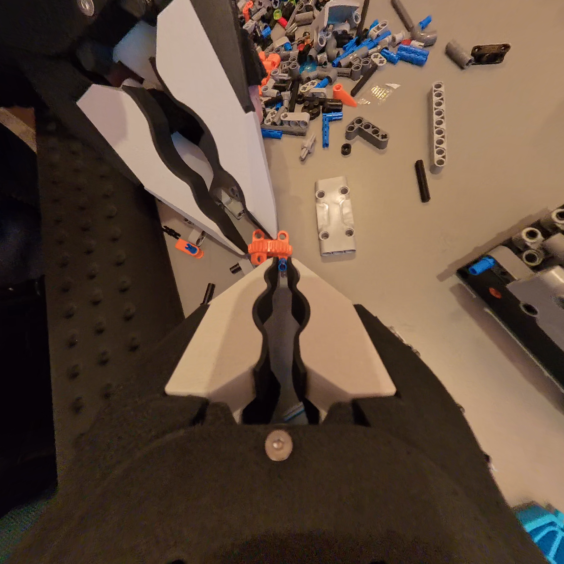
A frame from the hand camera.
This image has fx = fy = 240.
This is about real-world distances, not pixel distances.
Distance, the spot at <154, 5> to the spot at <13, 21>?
approx 5.5 centimeters
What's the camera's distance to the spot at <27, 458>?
19.1 centimeters, roughly.
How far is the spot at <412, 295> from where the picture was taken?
It's roughly 14.7 centimeters from the lens.
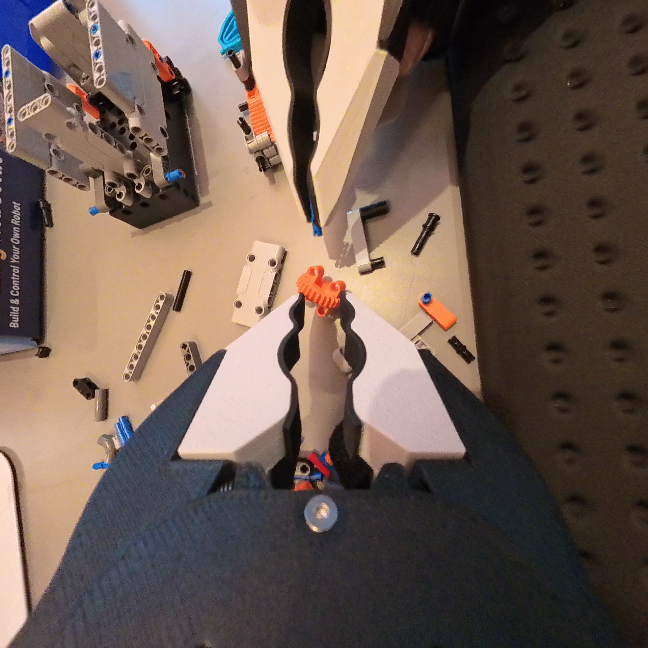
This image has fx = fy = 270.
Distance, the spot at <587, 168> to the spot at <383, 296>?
approx 10.9 centimeters
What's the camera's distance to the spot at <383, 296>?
16.5 centimeters, roughly.
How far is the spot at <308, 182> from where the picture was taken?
It's roughly 11.9 centimeters from the lens.
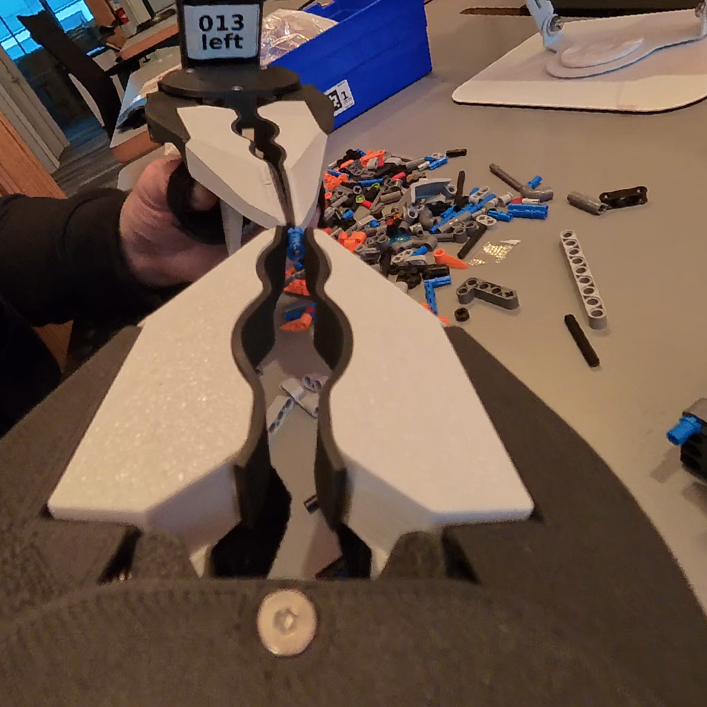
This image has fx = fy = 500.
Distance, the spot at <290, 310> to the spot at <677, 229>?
approx 22.2 centimeters
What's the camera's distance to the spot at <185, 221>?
26.5 centimeters, roughly.
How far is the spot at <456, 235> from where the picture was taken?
It's roughly 32.4 centimeters from the lens.
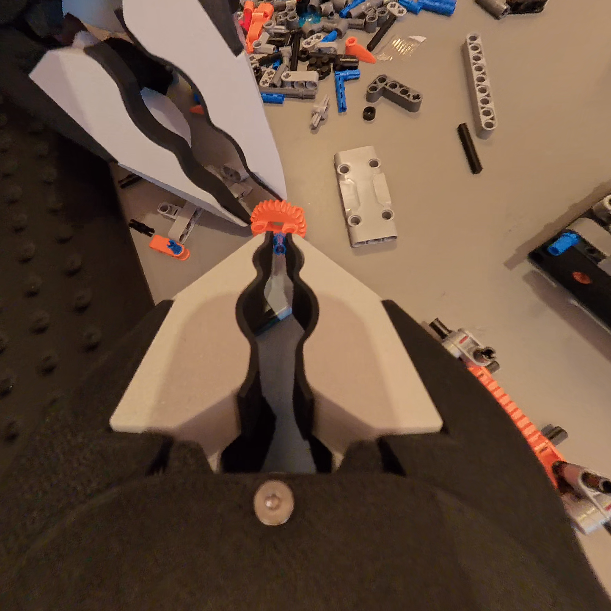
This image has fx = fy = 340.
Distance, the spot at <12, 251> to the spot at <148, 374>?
approx 17.2 centimeters
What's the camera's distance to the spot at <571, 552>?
5.6 centimeters, roughly.
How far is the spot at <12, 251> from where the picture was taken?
It's roughly 17.5 centimeters from the lens.
